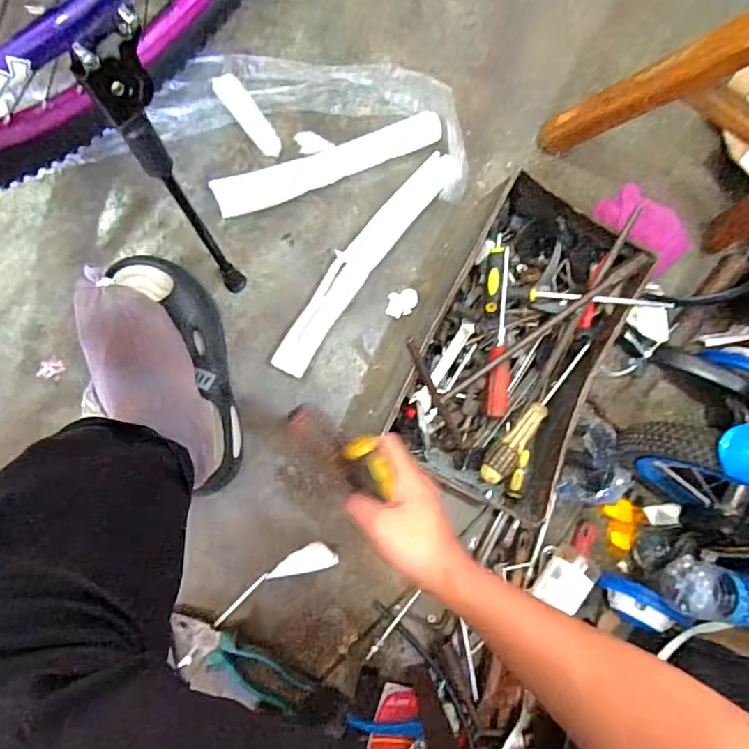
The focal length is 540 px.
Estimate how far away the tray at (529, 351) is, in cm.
66.0
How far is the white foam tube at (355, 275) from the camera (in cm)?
66.9
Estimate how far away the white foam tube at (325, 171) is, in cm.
67.0
